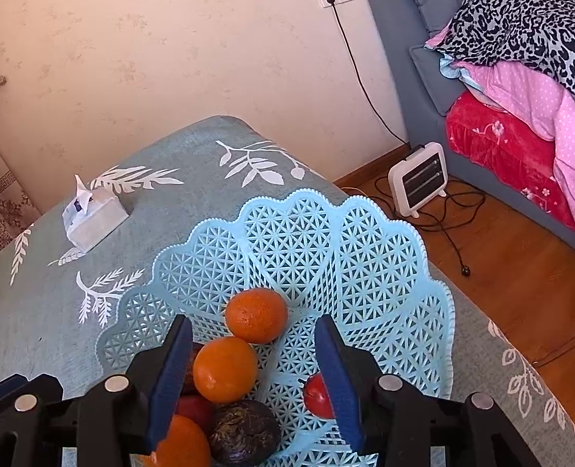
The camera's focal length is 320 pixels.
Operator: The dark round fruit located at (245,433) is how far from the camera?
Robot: Around 5 in.
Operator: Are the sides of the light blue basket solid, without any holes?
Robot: No, the sides of the basket are full of holes.
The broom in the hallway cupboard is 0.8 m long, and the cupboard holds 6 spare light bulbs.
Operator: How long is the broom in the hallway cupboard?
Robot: The broom is 0.8 m long.
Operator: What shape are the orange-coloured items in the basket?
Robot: They are round.
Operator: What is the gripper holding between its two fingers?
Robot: The gripper is not holding anything between its fingers.
